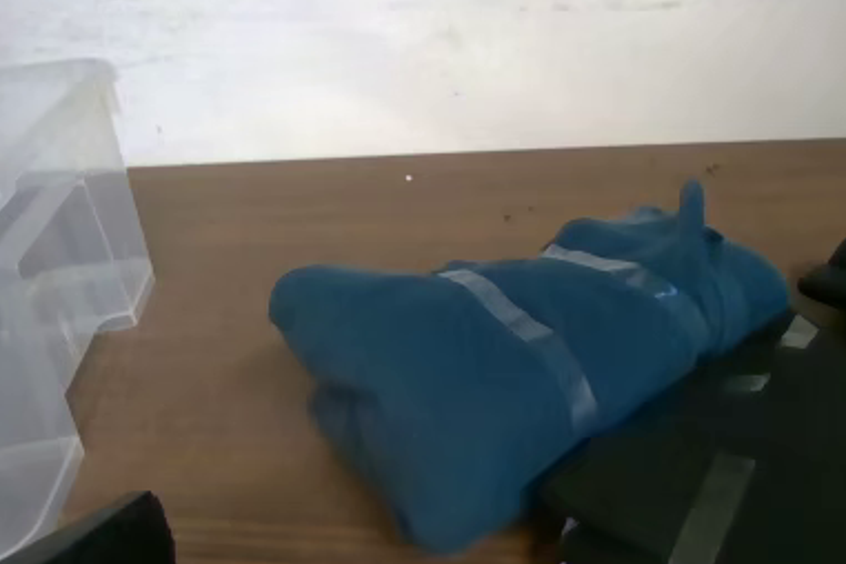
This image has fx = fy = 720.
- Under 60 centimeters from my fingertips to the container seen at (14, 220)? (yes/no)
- Yes.
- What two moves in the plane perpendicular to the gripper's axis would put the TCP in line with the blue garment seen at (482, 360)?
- Left: 1.2 centimeters; down: 7.0 centimeters.
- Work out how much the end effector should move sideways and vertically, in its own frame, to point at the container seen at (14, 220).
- Left: 21.2 centimeters; down: 3.7 centimeters.
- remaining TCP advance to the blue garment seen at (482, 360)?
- ~15.4 centimeters.
